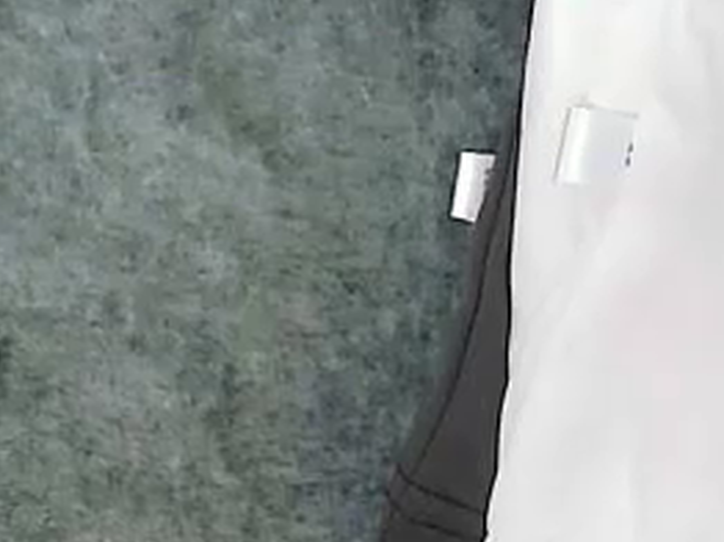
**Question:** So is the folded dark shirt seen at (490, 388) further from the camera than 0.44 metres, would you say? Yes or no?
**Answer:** No

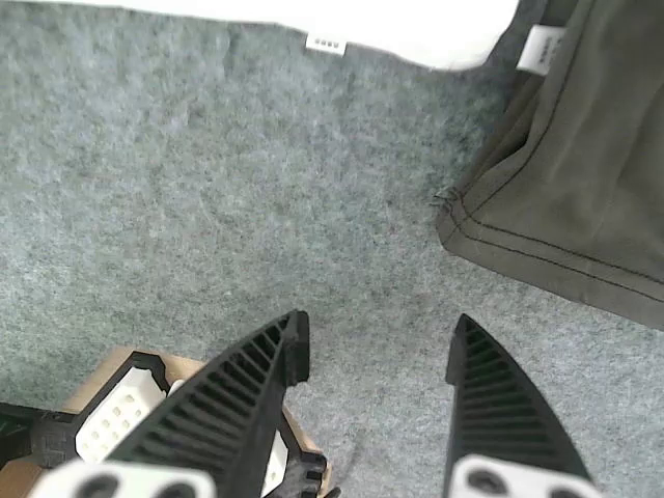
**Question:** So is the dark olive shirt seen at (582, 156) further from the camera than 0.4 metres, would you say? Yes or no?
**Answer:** No

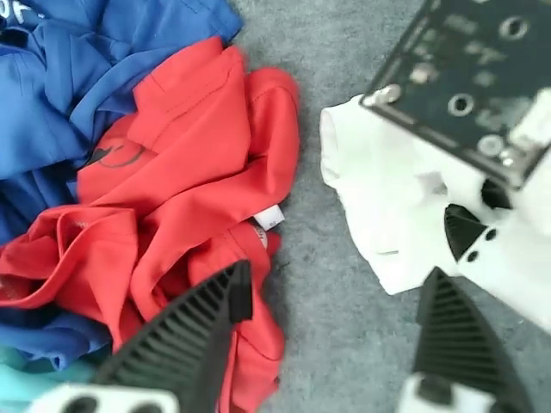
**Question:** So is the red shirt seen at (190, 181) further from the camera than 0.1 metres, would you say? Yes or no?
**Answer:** Yes

